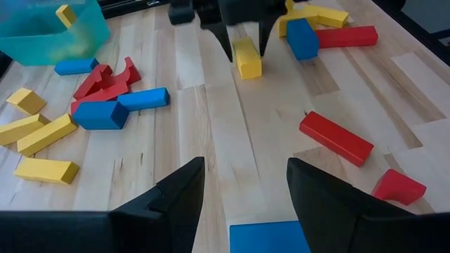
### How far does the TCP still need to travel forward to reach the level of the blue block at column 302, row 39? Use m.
0.252

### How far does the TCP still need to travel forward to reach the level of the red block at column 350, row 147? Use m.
0.119

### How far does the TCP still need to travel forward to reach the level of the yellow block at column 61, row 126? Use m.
0.206

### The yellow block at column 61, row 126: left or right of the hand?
left

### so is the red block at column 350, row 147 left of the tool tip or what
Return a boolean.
false

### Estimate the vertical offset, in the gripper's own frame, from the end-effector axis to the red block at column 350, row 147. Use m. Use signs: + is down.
0.044

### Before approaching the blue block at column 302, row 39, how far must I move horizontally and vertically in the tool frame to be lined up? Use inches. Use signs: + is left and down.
[-3.8, -2.6]

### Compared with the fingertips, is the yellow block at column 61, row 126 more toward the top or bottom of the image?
top

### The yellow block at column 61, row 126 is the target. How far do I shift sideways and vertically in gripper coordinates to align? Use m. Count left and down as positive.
[0.248, 0.052]

